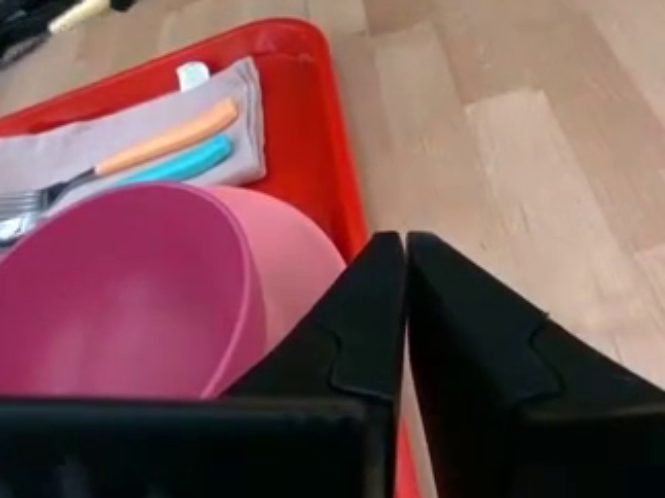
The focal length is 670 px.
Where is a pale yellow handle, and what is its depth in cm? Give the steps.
Pixel: (219, 116)
Opposite edges: (102, 176), (238, 107)
Apparent size = √((238 - 102)² + (176 - 107)²) = 153 px
Real size ≈ 11.2 cm
Distance from the camera = focal length × real size / apparent size = 670 × 11.2 / 153 = 49.0 cm
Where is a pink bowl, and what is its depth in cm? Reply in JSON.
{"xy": [114, 311], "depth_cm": 33.1}
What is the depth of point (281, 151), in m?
0.441
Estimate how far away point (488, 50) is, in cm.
44.0
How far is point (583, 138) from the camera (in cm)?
36.2
